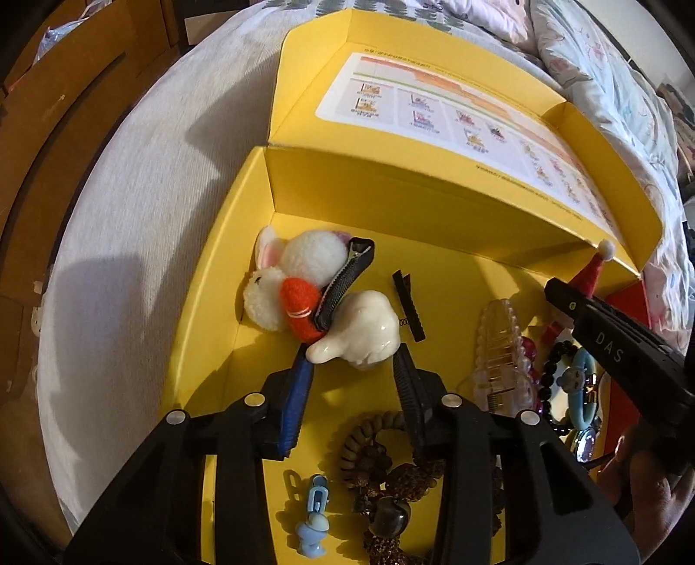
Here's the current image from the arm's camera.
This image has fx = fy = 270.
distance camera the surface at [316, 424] 12.0cm
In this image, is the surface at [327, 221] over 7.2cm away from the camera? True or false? True
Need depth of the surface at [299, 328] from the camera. 11.1cm
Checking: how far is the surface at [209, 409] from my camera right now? 10.0cm
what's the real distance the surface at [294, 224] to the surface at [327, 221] 2.0cm
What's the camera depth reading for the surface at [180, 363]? 7.6cm
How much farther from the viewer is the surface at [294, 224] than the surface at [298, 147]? 4.4cm
